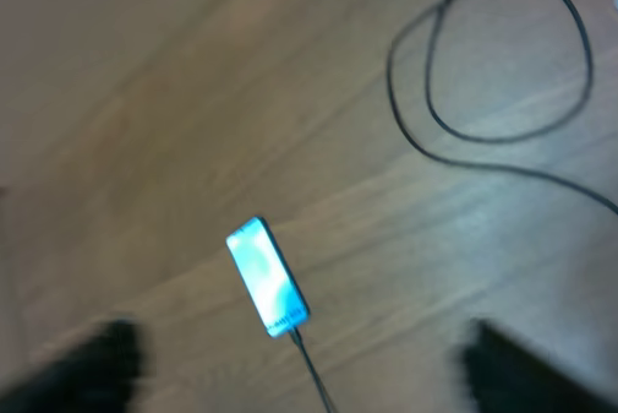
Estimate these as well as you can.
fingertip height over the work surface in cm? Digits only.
39.2

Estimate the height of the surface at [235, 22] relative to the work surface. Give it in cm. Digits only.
0.0

